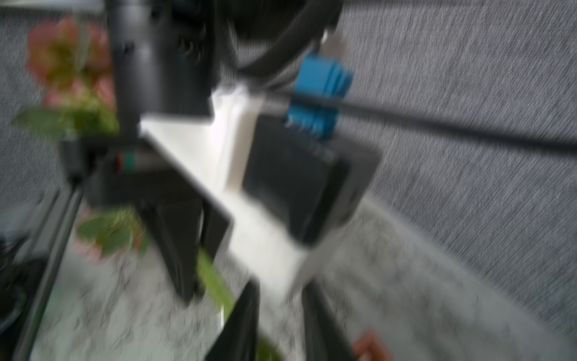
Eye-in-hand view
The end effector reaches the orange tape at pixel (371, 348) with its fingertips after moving 11 cm to the right, 21 cm down and 8 cm forward.
